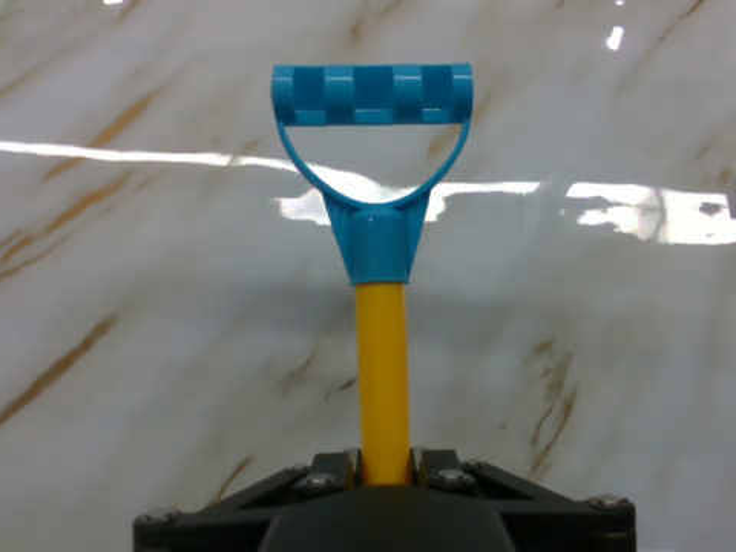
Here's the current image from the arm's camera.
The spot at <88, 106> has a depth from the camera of 36.8 centimeters.
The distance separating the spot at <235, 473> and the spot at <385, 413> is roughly 16.4 centimeters.
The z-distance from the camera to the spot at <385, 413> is 16.0 centimeters.
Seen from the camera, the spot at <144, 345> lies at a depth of 32.3 centimeters.
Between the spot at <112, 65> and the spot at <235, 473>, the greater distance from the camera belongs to the spot at <112, 65>.
